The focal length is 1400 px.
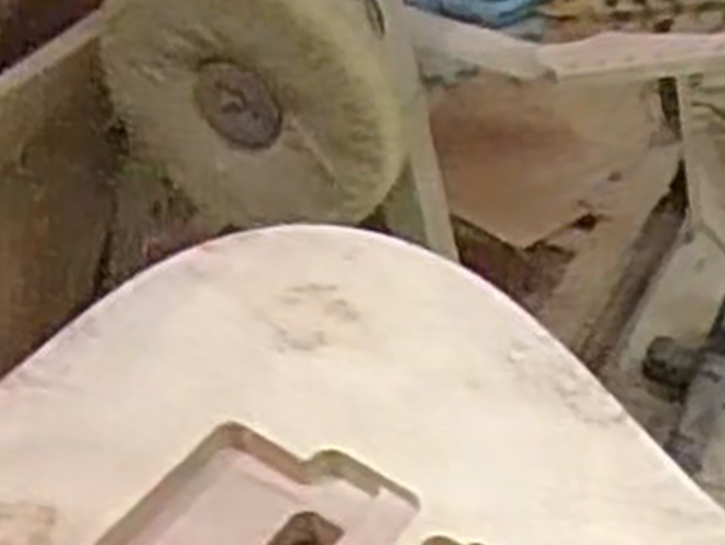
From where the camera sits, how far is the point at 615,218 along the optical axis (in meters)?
1.793

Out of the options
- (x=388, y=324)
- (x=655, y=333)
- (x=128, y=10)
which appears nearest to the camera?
(x=388, y=324)

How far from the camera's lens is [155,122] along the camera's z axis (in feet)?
3.642

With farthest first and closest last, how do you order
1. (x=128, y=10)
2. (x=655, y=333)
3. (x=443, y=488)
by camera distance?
(x=655, y=333)
(x=128, y=10)
(x=443, y=488)

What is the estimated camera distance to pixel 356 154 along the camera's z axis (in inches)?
40.78

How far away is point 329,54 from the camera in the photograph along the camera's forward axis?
99.3cm

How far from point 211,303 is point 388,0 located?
0.690 m

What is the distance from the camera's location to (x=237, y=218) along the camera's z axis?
112.5cm

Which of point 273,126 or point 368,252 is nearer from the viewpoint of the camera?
point 368,252

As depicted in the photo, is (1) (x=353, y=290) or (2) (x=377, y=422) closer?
(2) (x=377, y=422)

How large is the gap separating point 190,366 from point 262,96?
1.916ft

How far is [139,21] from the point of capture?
1.046m

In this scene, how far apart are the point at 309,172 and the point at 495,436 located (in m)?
0.623

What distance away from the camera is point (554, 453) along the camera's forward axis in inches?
18.53

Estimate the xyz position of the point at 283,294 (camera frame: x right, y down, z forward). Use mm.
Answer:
(-30, 8, 521)

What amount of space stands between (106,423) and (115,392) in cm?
1.5

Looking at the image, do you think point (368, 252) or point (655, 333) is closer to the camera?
point (368, 252)

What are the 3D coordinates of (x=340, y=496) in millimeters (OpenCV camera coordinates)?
(-7, 75, 470)

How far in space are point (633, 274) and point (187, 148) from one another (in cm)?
92.5

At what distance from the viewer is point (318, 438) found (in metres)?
0.471

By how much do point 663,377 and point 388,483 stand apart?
1.326 meters

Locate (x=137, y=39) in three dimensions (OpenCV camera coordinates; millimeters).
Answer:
(-171, -177, 1060)

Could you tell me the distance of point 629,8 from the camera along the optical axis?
4.151ft
